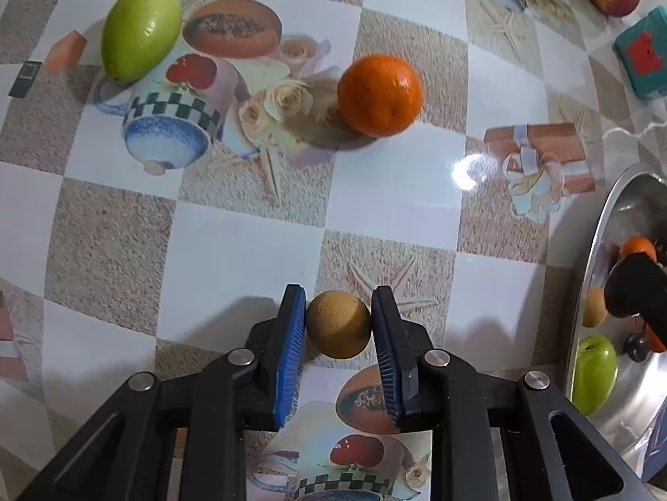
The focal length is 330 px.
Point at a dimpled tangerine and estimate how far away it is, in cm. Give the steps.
Location: (379, 95)
Edges: (337, 94), (424, 98)
Size in pixels = sqrt((424 - 337)**2 + (98 - 94)**2) = 87 px
Physical size ~ 3.6 cm
Distance = focal length * physical size / size in pixels = 330 * 3.6 / 87 = 13.7 cm
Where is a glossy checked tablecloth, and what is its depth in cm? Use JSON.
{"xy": [242, 237], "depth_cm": 13.8}
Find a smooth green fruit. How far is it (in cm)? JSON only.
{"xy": [142, 30], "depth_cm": 11.1}
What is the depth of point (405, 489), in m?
0.131
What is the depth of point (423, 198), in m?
0.156
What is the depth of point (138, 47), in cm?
11.3
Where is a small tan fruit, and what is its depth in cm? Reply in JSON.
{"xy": [338, 325], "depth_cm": 11.2}
